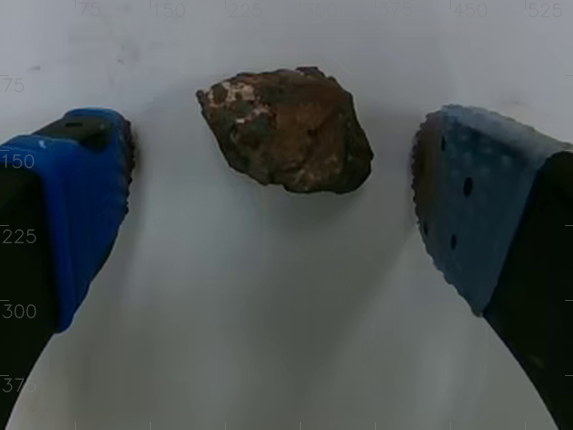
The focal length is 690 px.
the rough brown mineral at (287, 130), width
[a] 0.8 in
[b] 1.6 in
[a] 0.8 in
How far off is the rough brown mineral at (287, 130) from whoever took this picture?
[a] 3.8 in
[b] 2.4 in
[a] 3.8 in
